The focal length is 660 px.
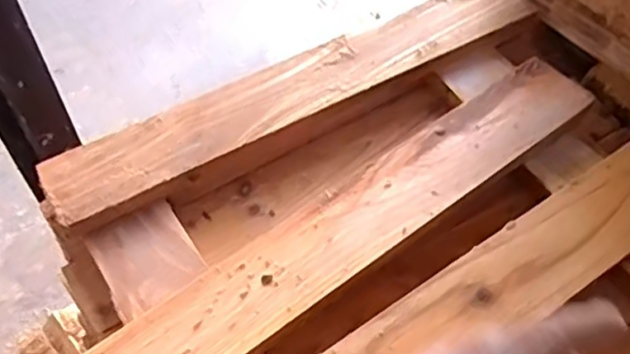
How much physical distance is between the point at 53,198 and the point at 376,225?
10.11 inches

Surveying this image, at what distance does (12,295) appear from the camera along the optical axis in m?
2.11

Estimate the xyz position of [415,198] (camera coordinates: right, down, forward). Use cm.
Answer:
(8.0, 1.7, 52.2)

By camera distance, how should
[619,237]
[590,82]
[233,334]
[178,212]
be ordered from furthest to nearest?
[590,82] > [178,212] > [619,237] > [233,334]

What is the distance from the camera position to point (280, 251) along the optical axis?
0.49m

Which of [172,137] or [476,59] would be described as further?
[476,59]

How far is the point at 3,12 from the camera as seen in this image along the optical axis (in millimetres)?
625

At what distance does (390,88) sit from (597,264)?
9.75 inches

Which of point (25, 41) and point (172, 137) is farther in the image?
point (25, 41)

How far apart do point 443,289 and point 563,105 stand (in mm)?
214

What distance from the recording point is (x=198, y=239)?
54.8 cm

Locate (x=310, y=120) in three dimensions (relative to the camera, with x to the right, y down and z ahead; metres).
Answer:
(-0.004, -0.049, 0.584)

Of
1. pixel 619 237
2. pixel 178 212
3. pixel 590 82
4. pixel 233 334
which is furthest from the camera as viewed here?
pixel 590 82

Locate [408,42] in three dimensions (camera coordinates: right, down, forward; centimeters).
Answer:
(8.7, -12.5, 62.8)

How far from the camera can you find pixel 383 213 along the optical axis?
0.51 m

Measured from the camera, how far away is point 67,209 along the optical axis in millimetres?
518

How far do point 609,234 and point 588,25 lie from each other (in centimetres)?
22.7

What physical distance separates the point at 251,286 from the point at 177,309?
5.6cm

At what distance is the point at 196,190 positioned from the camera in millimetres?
565

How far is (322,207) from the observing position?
51.8 cm

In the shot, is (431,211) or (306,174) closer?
(431,211)

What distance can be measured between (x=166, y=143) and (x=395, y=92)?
22.2 centimetres

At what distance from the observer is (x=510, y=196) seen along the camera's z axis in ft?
1.90
